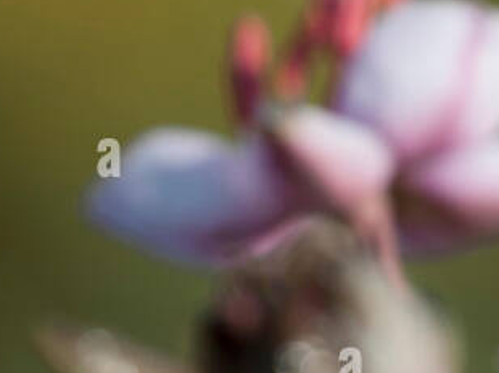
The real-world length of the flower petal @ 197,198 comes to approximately 1.0 cm.
